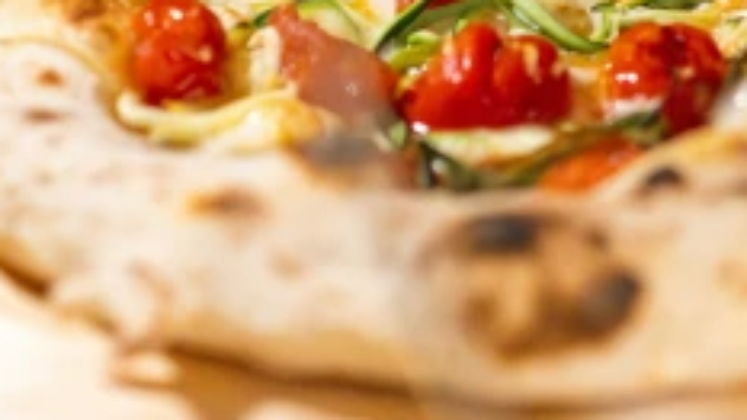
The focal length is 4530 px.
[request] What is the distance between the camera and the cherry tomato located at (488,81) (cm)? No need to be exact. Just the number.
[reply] 87
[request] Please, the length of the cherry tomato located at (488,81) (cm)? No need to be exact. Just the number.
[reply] 3
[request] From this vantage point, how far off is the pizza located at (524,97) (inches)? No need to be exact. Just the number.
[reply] 34
